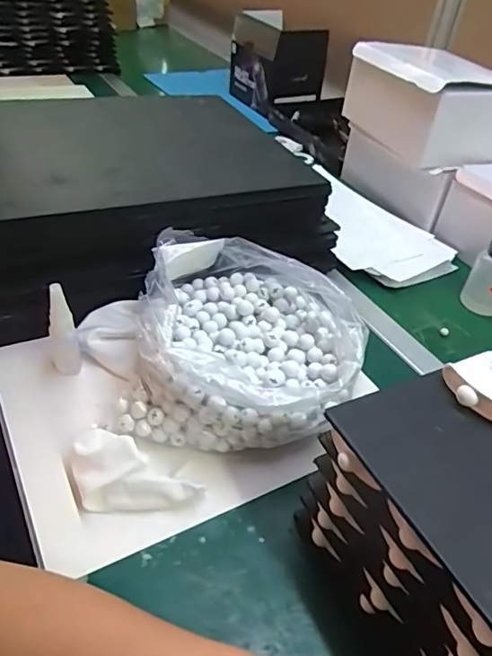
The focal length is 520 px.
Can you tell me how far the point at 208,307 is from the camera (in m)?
0.56

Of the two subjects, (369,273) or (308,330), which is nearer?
(308,330)

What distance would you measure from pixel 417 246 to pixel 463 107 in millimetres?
206

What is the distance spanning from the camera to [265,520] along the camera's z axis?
0.45m

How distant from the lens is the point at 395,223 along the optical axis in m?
0.89

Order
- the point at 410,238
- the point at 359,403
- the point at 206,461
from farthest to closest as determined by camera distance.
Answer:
the point at 410,238
the point at 206,461
the point at 359,403

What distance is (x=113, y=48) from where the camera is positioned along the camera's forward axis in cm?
138.1

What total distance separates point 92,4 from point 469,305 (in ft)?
3.61

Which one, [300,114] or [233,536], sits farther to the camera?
[300,114]

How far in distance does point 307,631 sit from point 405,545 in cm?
12.7

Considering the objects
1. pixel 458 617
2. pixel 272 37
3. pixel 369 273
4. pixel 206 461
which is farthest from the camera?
pixel 272 37

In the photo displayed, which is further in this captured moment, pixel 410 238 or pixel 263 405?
pixel 410 238

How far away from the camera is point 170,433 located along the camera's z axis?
482mm

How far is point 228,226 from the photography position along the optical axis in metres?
0.65

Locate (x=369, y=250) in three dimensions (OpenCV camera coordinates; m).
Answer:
(0.193, -0.121, 0.807)

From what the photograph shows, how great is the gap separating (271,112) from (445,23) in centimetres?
42.7

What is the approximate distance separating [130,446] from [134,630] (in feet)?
0.51

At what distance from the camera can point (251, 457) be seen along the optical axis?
19.62 inches

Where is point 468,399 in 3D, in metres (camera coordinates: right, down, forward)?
(0.165, 0.053, 0.384)

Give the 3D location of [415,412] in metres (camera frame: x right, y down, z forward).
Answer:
(0.125, 0.063, 0.383)

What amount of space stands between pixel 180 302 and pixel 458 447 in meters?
0.31

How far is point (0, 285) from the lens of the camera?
1.757ft

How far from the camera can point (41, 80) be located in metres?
1.27
